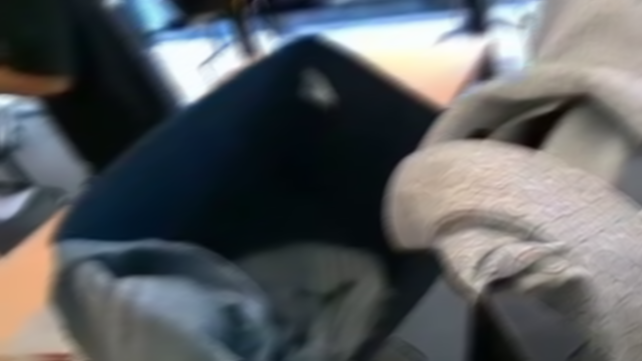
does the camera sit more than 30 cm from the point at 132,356 Yes
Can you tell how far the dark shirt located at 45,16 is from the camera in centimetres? 131.8
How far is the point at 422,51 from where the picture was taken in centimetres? 133.5
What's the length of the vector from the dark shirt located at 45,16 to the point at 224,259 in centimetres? 90.1
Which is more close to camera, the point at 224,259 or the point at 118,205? point at 118,205
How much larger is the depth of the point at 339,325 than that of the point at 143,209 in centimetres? 8.9
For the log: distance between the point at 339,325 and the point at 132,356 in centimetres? 24.9
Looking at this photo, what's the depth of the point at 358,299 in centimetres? 64.6
